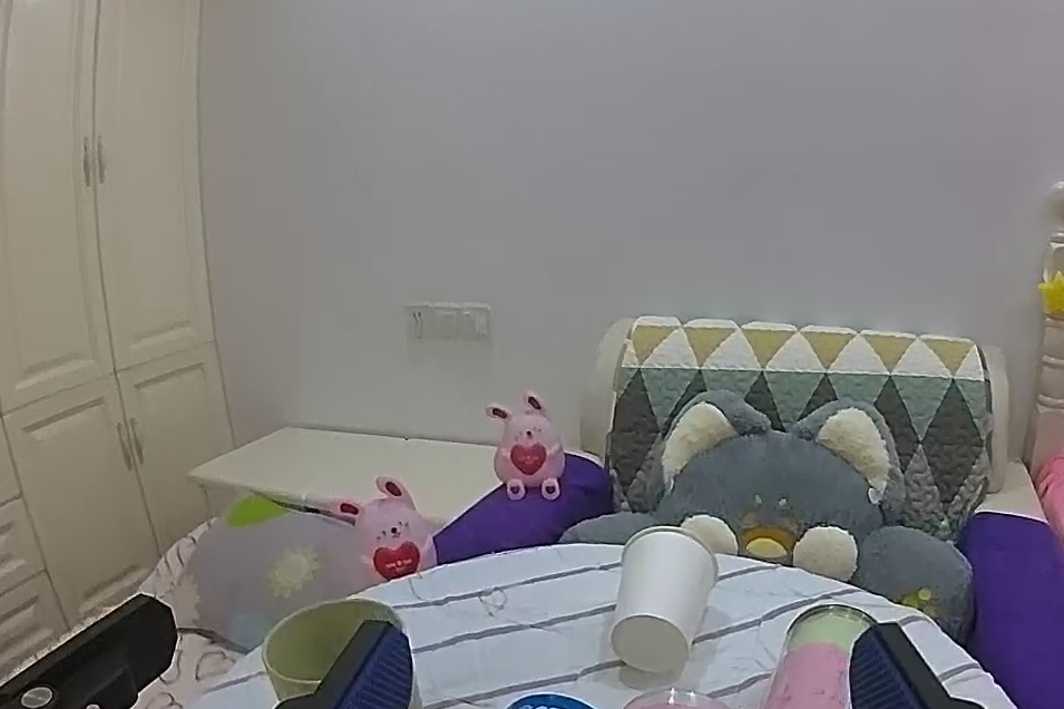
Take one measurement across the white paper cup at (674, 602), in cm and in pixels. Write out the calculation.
Physical size ≈ 6.2 cm
Endpoints: (616, 594), (707, 607)
Size in pixels = √((707 − 616)² + (607 − 594)²) = 92 px
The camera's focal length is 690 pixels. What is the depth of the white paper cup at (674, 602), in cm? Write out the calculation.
Distance from the camera = focal length × physical size ÷ size in pixels = 690 × 6.2 ÷ 92 = 46.5 cm
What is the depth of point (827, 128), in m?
1.11
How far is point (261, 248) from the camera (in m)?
1.70
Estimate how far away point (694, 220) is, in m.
1.27
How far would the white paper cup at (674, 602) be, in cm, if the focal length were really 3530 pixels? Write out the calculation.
Distance from the camera = focal length × physical size ÷ size in pixels = 3530 × 6.2 ÷ 92 = 237.9 cm
